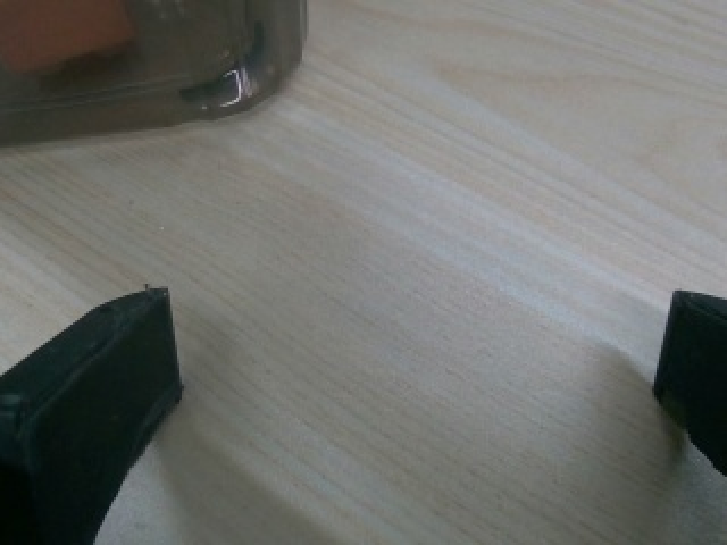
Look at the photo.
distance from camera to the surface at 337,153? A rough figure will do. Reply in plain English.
The photo places the surface at 337,153 at a depth of 13 cm.
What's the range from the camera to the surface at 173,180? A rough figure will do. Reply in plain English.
Relative to the camera, the surface at 173,180 sits at a depth of 12 cm.
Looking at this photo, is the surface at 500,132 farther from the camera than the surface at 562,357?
yes
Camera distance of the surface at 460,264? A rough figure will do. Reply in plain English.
The depth of the surface at 460,264 is 11 cm.
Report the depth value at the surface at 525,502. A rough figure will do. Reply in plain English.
Measured from the camera, the surface at 525,502 is 9 cm away.
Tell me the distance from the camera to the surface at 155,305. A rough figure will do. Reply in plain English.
The range from the camera to the surface at 155,305 is 8 cm.
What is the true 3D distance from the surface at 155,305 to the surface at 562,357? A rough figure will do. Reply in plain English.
Straight-line distance, the surface at 155,305 to the surface at 562,357: 8 cm.
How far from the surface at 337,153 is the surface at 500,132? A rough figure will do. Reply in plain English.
Straight-line distance, the surface at 500,132 to the surface at 337,153: 4 cm.
